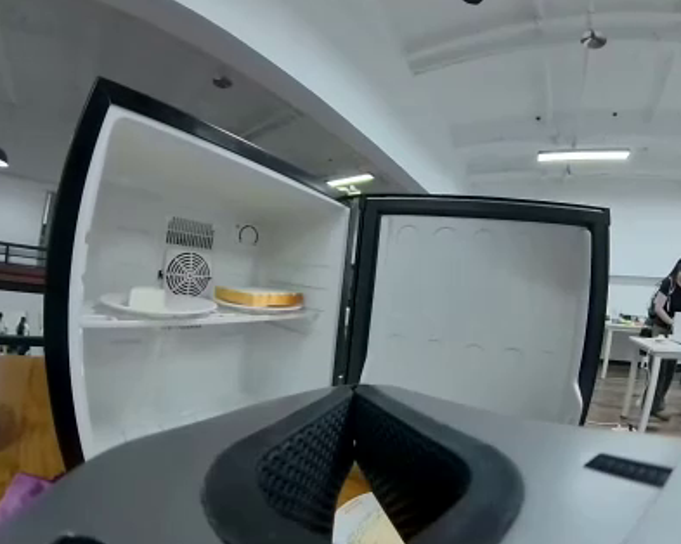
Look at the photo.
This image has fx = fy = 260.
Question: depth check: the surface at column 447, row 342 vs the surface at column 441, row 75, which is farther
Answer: The surface at column 441, row 75.

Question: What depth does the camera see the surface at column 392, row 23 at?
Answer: 77.1 inches.

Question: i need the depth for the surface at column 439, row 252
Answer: 15.4 inches.

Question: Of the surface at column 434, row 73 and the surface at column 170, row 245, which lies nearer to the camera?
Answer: The surface at column 170, row 245.

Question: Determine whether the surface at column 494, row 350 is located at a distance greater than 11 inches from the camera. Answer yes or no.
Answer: Yes.

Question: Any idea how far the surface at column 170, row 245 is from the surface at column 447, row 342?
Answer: 19.1 inches.

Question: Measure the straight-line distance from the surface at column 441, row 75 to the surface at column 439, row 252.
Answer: 125.4 inches.

